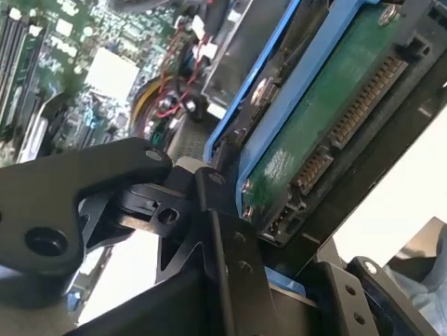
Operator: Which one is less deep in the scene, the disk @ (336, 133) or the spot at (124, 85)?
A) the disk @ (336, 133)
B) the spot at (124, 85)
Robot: A)
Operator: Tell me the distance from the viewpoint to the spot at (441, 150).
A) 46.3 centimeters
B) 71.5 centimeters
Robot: A)
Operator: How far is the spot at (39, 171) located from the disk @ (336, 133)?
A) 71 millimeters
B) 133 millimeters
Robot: A)
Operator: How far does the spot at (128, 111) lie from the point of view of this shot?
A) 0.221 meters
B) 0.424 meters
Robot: B)
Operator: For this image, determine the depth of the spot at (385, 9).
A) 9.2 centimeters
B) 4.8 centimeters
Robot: A)
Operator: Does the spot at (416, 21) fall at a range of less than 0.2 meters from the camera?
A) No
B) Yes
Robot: B)
